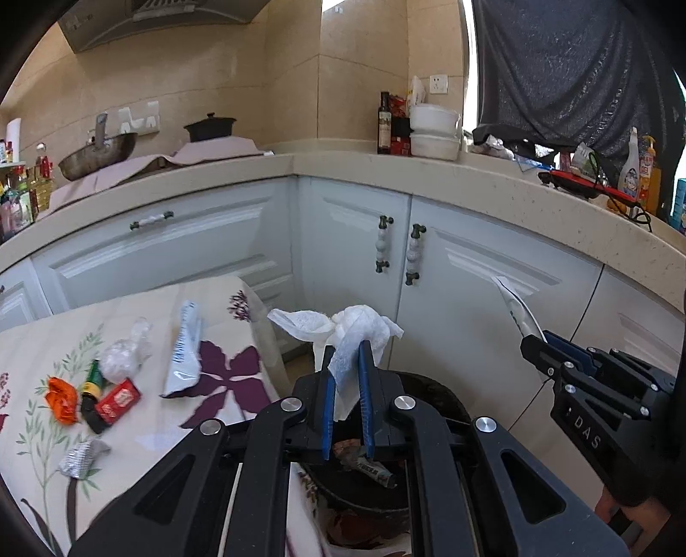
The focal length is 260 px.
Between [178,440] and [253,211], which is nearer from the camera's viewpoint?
[178,440]

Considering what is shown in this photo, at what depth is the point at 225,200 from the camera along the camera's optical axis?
59.4cm

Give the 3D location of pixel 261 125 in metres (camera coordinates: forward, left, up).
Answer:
(1.011, 0.396, 0.758)

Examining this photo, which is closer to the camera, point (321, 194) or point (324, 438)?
point (324, 438)

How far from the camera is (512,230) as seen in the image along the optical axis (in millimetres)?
309

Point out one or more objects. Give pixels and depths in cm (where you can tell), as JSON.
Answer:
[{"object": "foil scrap", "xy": [81, 459]}, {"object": "crumpled white tissue", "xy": [343, 327], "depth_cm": 13.1}, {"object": "orange wrapper", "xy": [61, 398]}, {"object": "beige countertop", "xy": [492, 188], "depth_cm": 29.0}, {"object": "silver-white pouch", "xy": [185, 349], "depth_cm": 20.8}, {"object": "small dark bottle", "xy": [92, 398]}]

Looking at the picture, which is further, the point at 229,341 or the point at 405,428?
the point at 229,341

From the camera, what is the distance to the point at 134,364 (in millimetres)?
188

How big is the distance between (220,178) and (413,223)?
46.2 cm

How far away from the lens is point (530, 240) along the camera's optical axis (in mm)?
291

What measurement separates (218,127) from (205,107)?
327 millimetres

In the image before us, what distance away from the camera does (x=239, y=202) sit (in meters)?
0.62

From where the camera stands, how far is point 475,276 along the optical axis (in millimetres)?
387

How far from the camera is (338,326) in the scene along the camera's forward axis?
0.434 ft

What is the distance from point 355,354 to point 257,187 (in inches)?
25.11

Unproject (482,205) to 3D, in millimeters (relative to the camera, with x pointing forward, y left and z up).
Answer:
(312, -185, 113)

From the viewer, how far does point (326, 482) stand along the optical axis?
1.136 ft

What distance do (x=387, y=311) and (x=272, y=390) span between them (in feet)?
1.29
